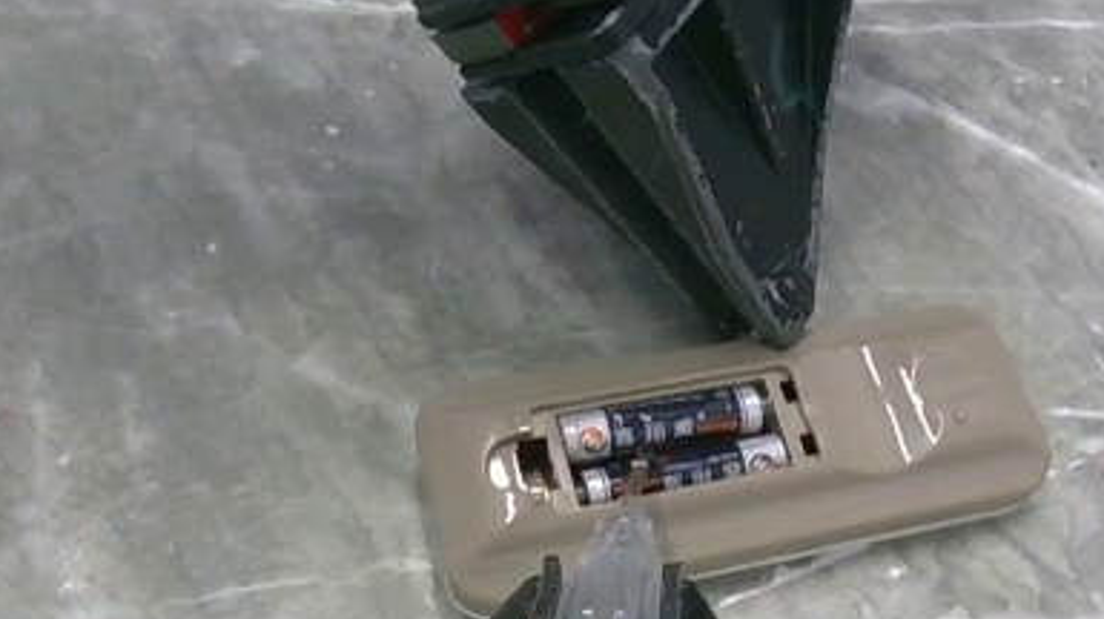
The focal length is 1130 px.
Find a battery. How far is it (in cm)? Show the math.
Location: (638, 428)
Endpoints: (562, 440), (765, 405)
Apparent size = sqrt((765 - 562)^2 + (440 - 405)^2) = 206 px
True size ≈ 4.4 cm
Depth = focal length * true size / apparent size = 1130 * 4.4 / 206 = 24.1 cm
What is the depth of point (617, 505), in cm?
22.8
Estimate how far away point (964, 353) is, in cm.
25.7
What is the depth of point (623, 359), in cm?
24.4
